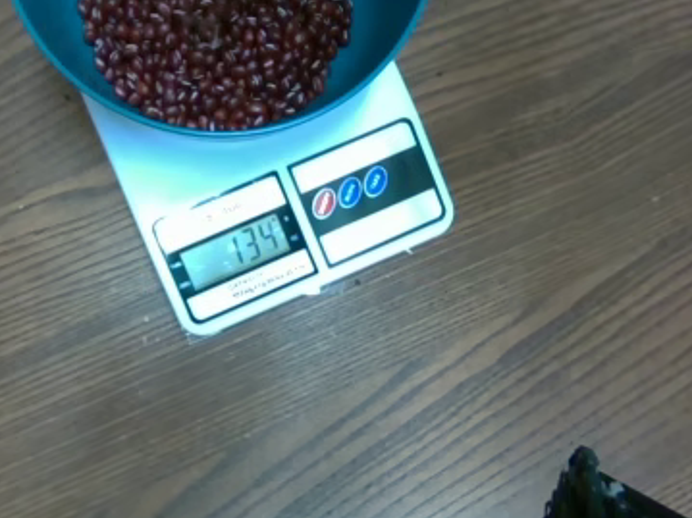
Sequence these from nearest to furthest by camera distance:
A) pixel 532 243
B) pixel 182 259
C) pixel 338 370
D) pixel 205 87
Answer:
pixel 205 87 → pixel 182 259 → pixel 338 370 → pixel 532 243

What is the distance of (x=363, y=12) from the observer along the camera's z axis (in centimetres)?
30.0

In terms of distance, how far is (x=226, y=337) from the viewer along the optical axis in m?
0.323

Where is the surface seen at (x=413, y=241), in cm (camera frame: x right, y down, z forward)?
(3.3, -0.9, 33.1)

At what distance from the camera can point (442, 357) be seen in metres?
0.344

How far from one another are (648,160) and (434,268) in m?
0.138

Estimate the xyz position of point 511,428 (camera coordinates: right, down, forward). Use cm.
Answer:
(8.8, 9.2, 34.8)

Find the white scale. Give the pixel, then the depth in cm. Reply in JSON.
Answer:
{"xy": [301, 249], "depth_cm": 31.8}

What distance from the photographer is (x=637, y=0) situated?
383 millimetres

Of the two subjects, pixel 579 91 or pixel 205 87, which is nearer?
pixel 205 87

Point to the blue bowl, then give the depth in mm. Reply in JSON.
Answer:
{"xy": [403, 4], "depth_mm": 269}

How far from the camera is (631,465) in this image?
1.179 ft

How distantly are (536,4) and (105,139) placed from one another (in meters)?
0.251

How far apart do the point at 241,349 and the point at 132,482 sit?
0.089 meters

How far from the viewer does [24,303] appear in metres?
0.305

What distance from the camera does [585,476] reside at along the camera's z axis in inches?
3.77

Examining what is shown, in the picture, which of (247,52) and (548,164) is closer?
(247,52)

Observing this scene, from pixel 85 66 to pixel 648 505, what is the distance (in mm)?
256

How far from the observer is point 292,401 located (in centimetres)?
32.7
